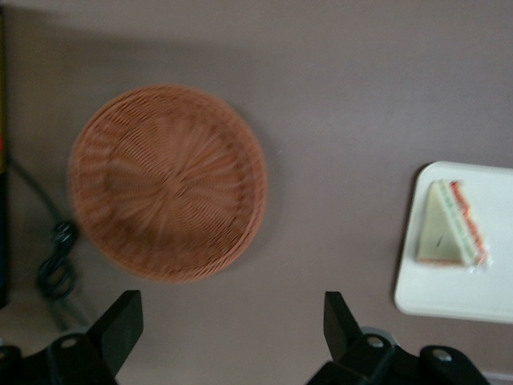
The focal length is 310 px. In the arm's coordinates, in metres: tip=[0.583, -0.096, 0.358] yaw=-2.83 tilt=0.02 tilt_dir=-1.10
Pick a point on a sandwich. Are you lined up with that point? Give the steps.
Sandwich: at (453, 227)
Where the gripper would land: (250, 202)
Error right in the picture: about 0.309 m
Error up in the picture: about -0.042 m
Picture right, in the arm's axes = (cos(yaw), sin(yaw)) = (cos(-2.83), sin(-2.83)) = (-0.952, -0.307)
Picture up, in the arm's axes = (-sin(yaw), cos(yaw)) = (0.307, -0.952)
Move = error right * picture right + error up * picture up = 0.309 * (-0.952, -0.307) + (-0.042) * (0.307, -0.952) = (-0.307, -0.055) m
Goal = tip + move = (0.583, -0.096) + (-0.307, -0.055) = (0.276, -0.151) m
Distance to move = sqrt((-0.307)^2 + (-0.055)^2) = 0.312 m
Lined up (within 0.02 m)? 0.312 >= 0.02, so no
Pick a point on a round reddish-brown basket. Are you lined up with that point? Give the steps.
Round reddish-brown basket: at (167, 183)
Where the gripper would land: (250, 202)
Error right in the picture: about -0.132 m
Error up in the picture: about 0.028 m
Picture right, in the arm's axes = (cos(yaw), sin(yaw)) = (cos(-2.83), sin(-2.83)) = (-0.952, -0.307)
Picture up, in the arm's axes = (-sin(yaw), cos(yaw)) = (0.307, -0.952)
Move = error right * picture right + error up * picture up = -0.132 * (-0.952, -0.307) + 0.028 * (0.307, -0.952) = (0.134, 0.014) m
Goal = tip + move = (0.583, -0.096) + (0.134, 0.014) = (0.717, -0.082) m
Distance to move = sqrt(0.134^2 + 0.014^2) = 0.135 m
Lined up (within 0.02 m)? 0.135 >= 0.02, so no
